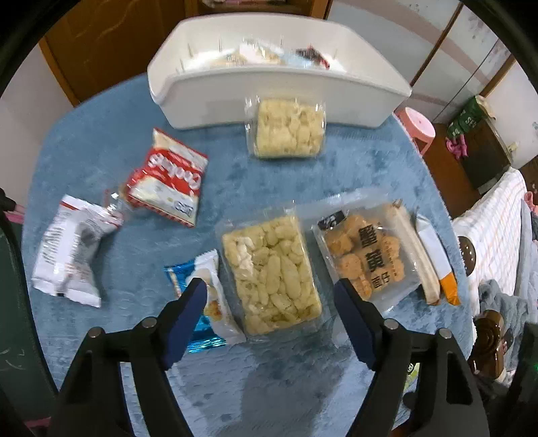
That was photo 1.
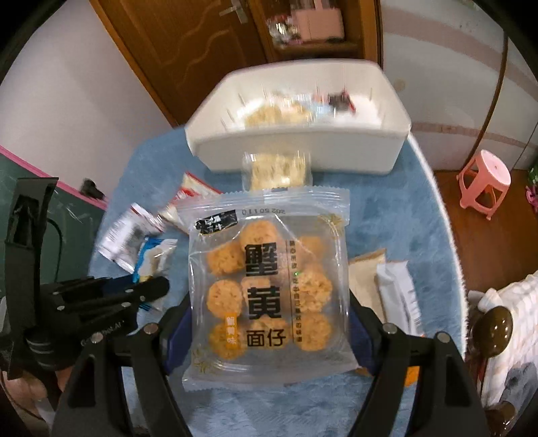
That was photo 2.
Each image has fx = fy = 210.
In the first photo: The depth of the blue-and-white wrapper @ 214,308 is 15.3 centimeters.
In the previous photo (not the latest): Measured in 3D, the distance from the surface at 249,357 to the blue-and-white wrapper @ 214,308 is 5.6 centimeters.
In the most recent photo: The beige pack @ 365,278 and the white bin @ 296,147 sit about 17.0 centimeters from each other.
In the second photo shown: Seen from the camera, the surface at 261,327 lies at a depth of 9.3 centimeters.
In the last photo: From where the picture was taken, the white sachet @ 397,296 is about 15.4 centimeters away.
